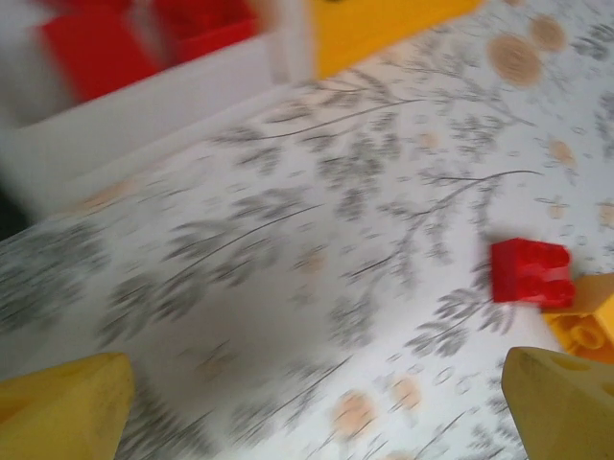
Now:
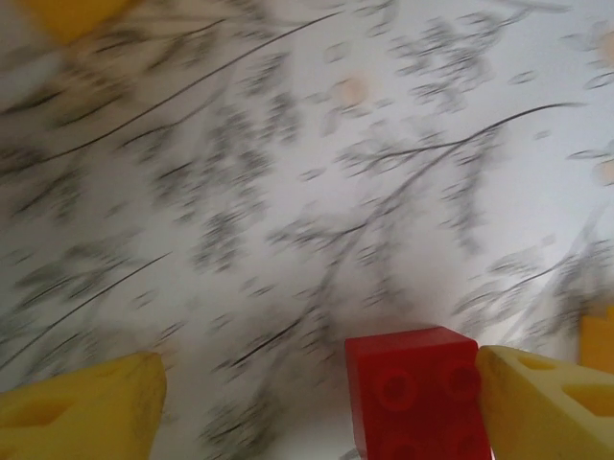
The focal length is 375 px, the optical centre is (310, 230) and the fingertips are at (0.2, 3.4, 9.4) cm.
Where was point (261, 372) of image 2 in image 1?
[366, 283]
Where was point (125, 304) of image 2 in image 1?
[295, 227]
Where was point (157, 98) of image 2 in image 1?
[326, 120]
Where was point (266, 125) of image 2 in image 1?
[381, 147]
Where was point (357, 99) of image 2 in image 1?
[429, 145]
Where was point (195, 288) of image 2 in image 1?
[335, 227]
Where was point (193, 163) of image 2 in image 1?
[341, 158]
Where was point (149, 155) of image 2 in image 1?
[318, 149]
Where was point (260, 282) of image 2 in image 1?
[371, 231]
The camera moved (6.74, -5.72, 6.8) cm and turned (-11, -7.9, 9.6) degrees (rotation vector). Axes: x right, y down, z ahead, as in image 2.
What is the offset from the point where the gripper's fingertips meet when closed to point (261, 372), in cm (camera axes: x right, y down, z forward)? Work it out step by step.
In image 1: (366, 283)
Lens distortion: small
Corrected for the turn = (366, 283) rotated by (11, 7.9, -9.6) degrees = (422, 197)
Disparity in y = 197 - 372 = -175 px
Pixels from centre = 197 - 230 = -33 px
Depth = (focal length * move down - pixels from centre * move ahead) / disparity = (375 * (-5.72) - (-33) * 6.8) / (-175) = (-2145 - (-224.4)) / (-175) = -1920.6 / (-175) = 11.0 cm
Right of the camera = (x - centre x) * depth / focal length = (261 - 310) * 11.0 / 375 = -1.4 cm
Down from the camera = (y - centre y) * depth / focal length = (372 - 230) * 11.0 / 375 = 4.2 cm
From the fingertips = (right, down, depth) - fingertips = (-1.4, 4.2, 11.0) - (0.2, 3.4, 9.4) = (-1.6, 0.8, 1.6) cm
If I closed now, would that point be between the fingertips? maybe
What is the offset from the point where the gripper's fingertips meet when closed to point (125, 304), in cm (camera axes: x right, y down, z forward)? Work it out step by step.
In image 1: (295, 227)
Lens distortion: small
Corrected for the turn = (295, 227) rotated by (11, 7.9, -9.6) degrees = (341, 152)
Disparity in x = 341 - 125 = 216 px
Pixels from centre = 341 - 310 = 31 px
Depth = (focal length * move right - pixels from centre * move ahead) / disparity = (375 * 6.74 - 31 * 6.8) / 216 = (2527.5 - 210.8) / 216 = 2316.7 / 216 = 10.7 cm
Right of the camera = (x - centre x) * depth / focal length = (125 - 310) * 10.7 / 375 = -5.3 cm
Down from the camera = (y - centre y) * depth / focal length = (304 - 230) * 10.7 / 375 = 2.1 cm
From the fingertips = (right, down, depth) - fingertips = (-5.3, 2.1, 10.7) - (0.2, 3.4, 9.4) = (-5.5, -1.3, 1.3) cm
If I closed now, would that point be between the fingertips? no
